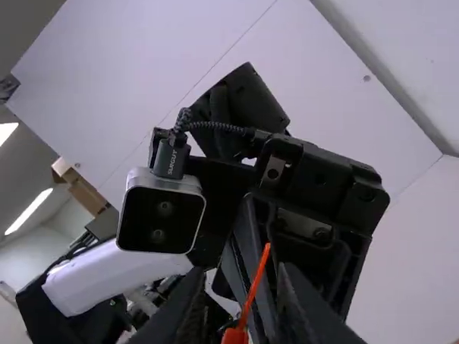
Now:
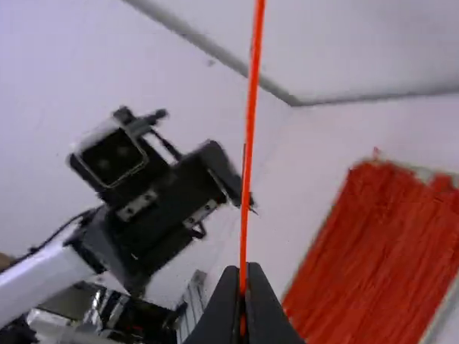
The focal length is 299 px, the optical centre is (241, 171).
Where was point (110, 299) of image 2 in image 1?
hidden
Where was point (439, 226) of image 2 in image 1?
out of view
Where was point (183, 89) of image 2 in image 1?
[327, 98]
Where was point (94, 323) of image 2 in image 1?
[146, 281]
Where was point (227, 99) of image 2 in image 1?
[371, 123]
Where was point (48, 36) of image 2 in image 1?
[215, 10]
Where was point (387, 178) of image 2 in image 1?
out of view
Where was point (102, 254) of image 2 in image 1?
moved
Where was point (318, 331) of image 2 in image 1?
out of view
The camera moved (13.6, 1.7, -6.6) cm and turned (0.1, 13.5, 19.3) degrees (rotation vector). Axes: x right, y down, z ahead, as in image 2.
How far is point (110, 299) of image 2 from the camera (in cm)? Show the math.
In image 1: hidden, so can't triangulate
Depth ≈ 182.1 cm
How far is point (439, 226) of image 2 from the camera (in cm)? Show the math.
In image 1: out of view, so can't triangulate
Depth ≈ 36.3 cm
